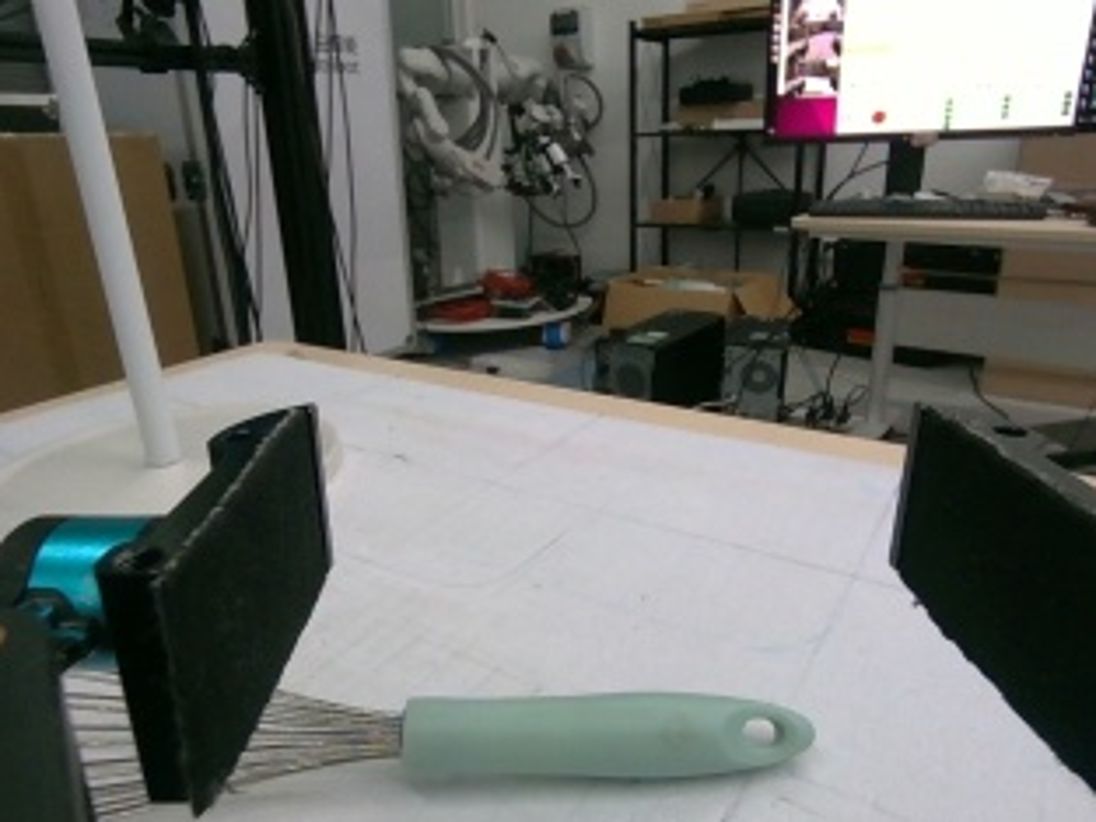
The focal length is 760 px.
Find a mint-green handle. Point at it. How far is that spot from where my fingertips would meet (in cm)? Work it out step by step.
Where the fingertips would meet: pixel (591, 477), depth ≈ 11.2 cm
Mint-green handle: pixel (600, 736), depth ≈ 22.4 cm
Forward = object depth - fingertip depth = 22.4 - 11.2 = 11.2 cm
Right of the fingertips ≈ 1.2 cm
Down from the fingertips ≈ 8.5 cm
Straight-line distance = √(forward² + right² + down²) = √(11.2² + 1.2² + 8.5²) = 14.1 cm
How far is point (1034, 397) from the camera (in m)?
2.299
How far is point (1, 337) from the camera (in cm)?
167.7
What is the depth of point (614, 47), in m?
3.355
